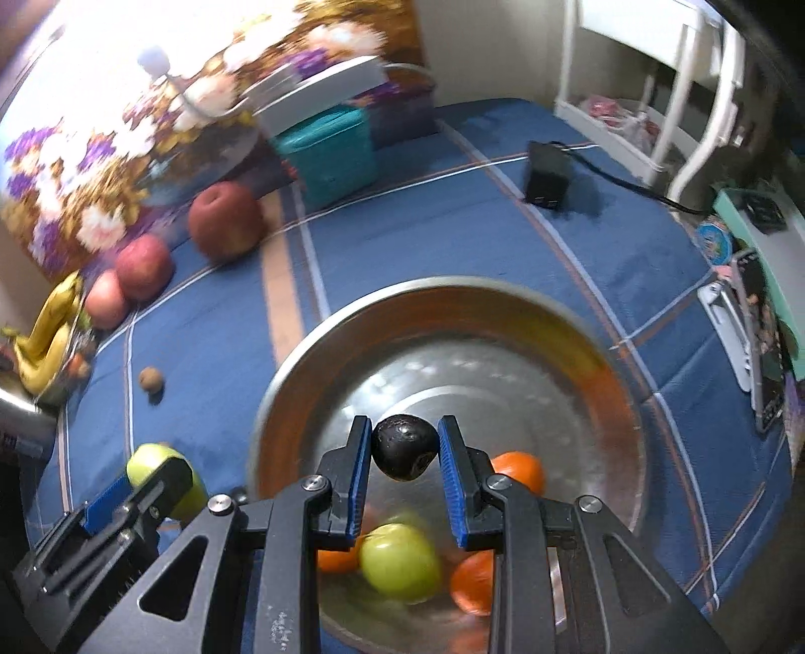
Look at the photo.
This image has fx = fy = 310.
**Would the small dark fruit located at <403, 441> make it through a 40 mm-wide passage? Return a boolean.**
true

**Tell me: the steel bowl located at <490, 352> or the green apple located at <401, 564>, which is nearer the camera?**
green apple

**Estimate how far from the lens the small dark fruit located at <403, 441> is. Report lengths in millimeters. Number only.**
109

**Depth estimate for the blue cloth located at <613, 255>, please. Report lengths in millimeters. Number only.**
216

